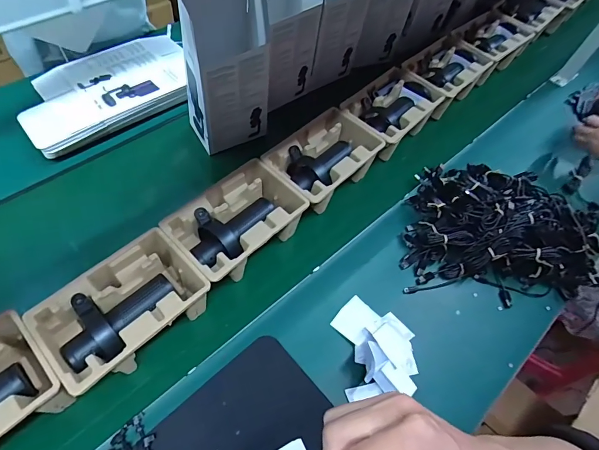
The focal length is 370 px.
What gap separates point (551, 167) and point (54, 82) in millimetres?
1205

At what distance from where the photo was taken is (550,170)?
3.111ft

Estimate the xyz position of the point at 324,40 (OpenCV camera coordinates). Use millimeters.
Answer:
(57, -433, 876)

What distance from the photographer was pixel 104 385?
0.569 metres

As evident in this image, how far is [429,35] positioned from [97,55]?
0.944 metres

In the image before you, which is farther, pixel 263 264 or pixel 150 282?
pixel 263 264

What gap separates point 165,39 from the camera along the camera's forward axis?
99.3 centimetres

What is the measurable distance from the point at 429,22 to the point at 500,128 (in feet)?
1.205

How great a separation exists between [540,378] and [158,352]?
1258 millimetres

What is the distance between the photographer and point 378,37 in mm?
996

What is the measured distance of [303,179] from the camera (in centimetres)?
72.1

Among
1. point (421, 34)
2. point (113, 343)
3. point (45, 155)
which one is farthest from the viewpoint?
point (421, 34)

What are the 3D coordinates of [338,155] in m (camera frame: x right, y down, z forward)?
(0.075, -0.137, 0.743)

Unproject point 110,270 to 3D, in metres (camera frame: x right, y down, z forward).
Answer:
(-0.292, 0.070, 0.550)

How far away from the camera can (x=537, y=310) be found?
708 mm

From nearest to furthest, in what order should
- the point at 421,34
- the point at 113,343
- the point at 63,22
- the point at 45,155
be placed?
the point at 113,343 → the point at 45,155 → the point at 63,22 → the point at 421,34

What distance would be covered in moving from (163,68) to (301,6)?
14.14 inches

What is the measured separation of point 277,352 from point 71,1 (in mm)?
571

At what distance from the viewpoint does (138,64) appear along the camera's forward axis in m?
0.891

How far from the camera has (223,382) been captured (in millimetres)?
571

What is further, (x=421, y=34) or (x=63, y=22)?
(x=421, y=34)

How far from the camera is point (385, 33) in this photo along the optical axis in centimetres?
99.7

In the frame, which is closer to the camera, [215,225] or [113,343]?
[113,343]
